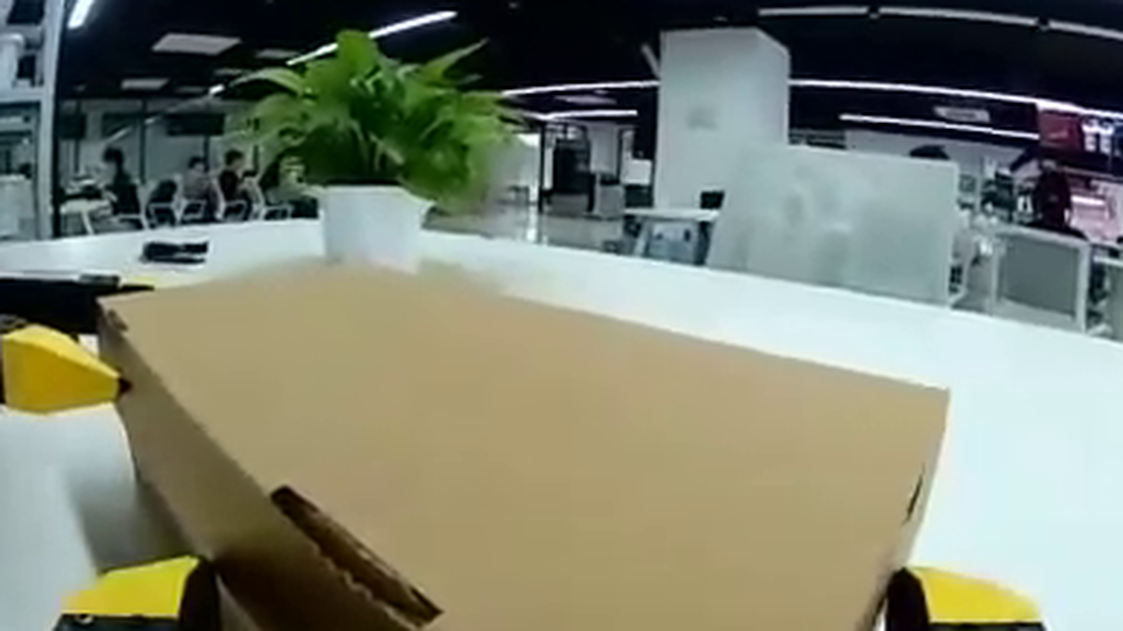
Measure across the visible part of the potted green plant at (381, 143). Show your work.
Actual size ≈ 24.9 cm
Edges: (312, 183), (477, 91)
Apparent size = √((477 − 312)² + (183 − 91)²) = 189 px
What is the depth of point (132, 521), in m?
0.22
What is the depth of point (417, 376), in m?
0.16
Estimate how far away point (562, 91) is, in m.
5.23
